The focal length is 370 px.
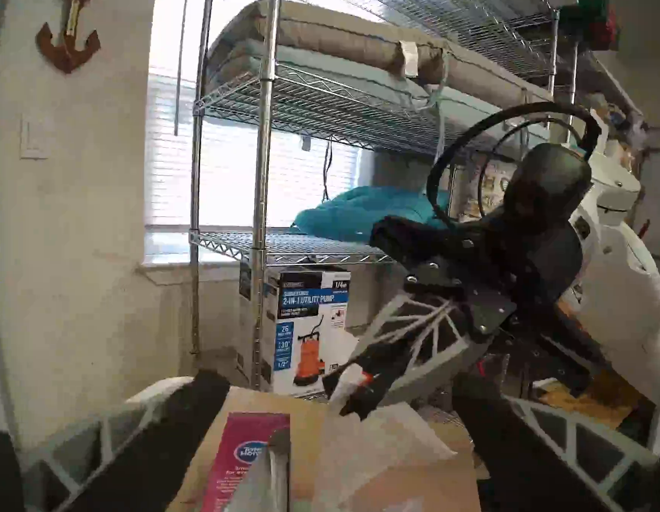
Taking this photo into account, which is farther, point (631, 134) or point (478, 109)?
point (631, 134)

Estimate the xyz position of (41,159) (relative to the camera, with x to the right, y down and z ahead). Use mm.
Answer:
(-759, -266, 893)

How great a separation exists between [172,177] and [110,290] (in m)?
0.40

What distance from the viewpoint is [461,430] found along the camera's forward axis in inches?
20.06

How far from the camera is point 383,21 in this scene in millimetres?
1426

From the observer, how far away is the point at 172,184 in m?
1.17

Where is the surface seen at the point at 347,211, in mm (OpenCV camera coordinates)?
(58, -151, 1226)

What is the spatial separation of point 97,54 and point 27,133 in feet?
0.91

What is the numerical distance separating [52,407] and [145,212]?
665mm

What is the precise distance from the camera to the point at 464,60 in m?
1.05

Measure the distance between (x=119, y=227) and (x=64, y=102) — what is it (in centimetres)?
36.6

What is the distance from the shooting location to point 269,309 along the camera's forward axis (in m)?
0.87

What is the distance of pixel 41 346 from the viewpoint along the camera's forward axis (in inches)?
37.52

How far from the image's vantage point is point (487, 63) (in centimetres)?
110.9

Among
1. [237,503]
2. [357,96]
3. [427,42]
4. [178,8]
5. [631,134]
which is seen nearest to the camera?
[237,503]

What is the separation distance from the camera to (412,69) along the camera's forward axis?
94.7 cm

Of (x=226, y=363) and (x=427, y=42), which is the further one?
(x=226, y=363)

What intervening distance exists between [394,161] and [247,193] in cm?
69.9

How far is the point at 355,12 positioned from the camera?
1345 millimetres

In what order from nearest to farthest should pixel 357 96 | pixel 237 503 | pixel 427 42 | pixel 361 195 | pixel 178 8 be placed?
pixel 237 503 → pixel 357 96 → pixel 427 42 → pixel 178 8 → pixel 361 195

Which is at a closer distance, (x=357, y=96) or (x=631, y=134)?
(x=357, y=96)

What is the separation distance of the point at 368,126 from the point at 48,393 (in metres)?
1.26

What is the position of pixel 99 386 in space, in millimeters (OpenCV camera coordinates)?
(-725, 398, 1059)
